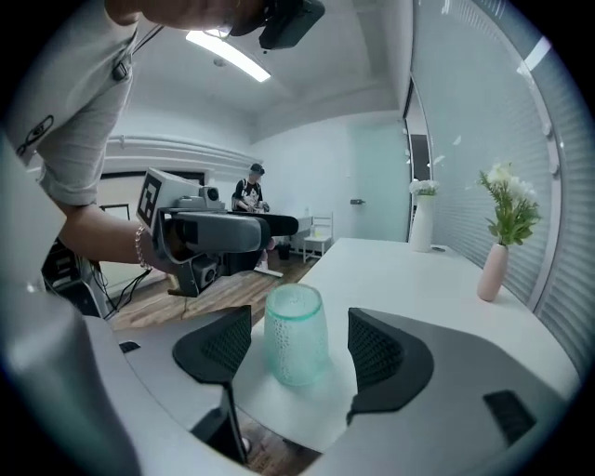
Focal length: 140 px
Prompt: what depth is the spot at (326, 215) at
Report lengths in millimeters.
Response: 2389 millimeters

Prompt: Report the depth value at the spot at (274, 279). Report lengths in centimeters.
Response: 188.7 centimeters

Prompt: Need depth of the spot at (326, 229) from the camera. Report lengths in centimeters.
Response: 244.0 centimeters

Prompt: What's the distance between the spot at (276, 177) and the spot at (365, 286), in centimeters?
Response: 285.5 centimeters

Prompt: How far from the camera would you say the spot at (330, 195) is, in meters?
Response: 2.281 meters

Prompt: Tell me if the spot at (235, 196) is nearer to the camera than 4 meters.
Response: yep

